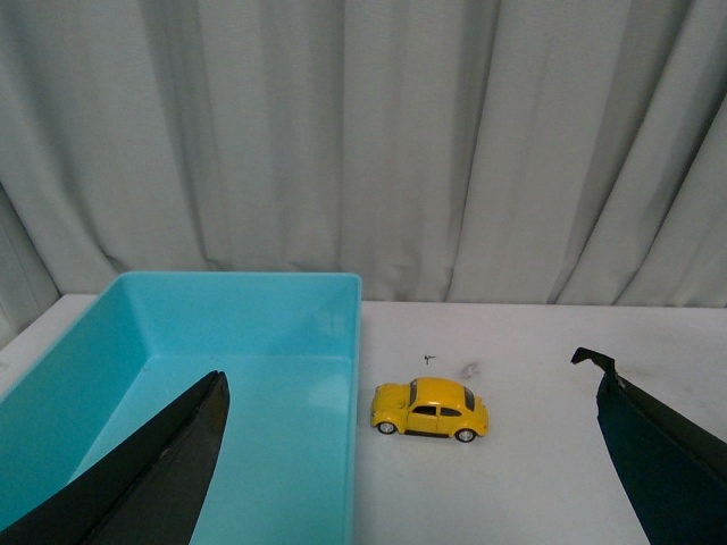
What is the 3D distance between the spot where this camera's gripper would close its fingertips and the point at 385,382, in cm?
37.4

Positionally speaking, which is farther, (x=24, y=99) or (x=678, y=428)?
(x=24, y=99)

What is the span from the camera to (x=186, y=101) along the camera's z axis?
451 millimetres

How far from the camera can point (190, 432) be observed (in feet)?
0.265

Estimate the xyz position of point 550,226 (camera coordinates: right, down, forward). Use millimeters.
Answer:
(211, -59, 510)

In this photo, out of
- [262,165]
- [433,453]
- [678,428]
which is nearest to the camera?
[678,428]

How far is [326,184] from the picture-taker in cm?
49.4

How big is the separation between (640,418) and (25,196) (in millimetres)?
605

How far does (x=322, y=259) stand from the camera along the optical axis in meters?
0.551

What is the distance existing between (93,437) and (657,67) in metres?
0.617

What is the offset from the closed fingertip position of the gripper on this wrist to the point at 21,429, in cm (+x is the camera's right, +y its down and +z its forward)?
(-24.9, 8.5, 21.4)

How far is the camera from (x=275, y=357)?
1.609ft

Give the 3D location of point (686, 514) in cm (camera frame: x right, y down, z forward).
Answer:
(5.4, 4.0, 7.6)

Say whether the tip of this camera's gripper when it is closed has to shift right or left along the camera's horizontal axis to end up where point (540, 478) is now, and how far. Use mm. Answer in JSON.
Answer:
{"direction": "right", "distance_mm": 138}

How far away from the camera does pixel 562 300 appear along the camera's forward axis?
1.931 feet

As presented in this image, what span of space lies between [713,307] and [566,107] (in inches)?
14.60

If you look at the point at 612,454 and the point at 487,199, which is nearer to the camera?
the point at 612,454

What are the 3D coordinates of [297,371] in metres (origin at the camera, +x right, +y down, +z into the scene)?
(-0.069, 0.097, 0.472)

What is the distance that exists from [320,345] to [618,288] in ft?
1.270

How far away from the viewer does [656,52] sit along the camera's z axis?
1.373ft

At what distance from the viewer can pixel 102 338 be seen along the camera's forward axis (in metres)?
0.411

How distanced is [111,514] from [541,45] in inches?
17.87

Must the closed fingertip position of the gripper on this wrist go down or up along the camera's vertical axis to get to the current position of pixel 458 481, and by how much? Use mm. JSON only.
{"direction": "down", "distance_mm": 145}

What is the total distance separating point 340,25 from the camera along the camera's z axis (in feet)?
1.348

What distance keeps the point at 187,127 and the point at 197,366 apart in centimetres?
24.9

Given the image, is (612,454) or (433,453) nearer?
(612,454)

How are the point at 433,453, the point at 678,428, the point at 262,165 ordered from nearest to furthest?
the point at 678,428
the point at 433,453
the point at 262,165
